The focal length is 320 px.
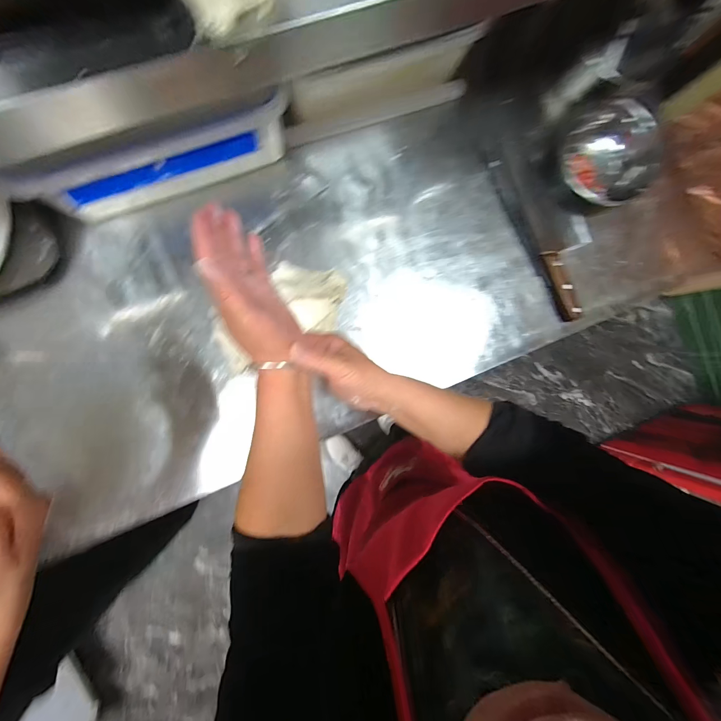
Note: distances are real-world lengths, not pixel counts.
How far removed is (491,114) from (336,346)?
0.530 metres

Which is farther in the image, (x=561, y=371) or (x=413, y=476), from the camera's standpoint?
(x=561, y=371)

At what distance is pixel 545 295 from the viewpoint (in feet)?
1.904

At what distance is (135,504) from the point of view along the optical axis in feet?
1.664

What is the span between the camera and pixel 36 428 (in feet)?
1.628

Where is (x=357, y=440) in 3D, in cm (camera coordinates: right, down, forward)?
(-1.0, 33.2, 132.6)

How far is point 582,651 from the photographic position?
17.1 cm

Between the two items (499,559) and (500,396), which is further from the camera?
(500,396)

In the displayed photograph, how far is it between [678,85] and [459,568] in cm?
95.1

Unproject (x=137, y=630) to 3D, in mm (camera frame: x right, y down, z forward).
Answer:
(-826, 1000, 1182)

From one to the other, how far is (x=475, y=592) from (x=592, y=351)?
5.009ft

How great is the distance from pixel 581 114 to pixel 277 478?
29.87 inches

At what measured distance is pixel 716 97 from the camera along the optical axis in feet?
3.846

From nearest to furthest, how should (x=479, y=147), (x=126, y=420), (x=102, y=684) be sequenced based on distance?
(x=126, y=420), (x=479, y=147), (x=102, y=684)

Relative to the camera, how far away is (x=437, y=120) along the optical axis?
553 millimetres

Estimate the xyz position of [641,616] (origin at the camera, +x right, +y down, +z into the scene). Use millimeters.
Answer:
(149, 136, 169)

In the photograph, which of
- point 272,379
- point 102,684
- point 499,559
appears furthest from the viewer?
point 102,684

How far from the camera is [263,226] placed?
0.522m

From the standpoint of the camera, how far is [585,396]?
1.443 metres

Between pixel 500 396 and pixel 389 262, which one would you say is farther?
pixel 500 396

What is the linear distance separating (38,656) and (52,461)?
32.8 centimetres

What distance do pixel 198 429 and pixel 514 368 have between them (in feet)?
4.118

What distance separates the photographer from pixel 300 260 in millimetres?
537
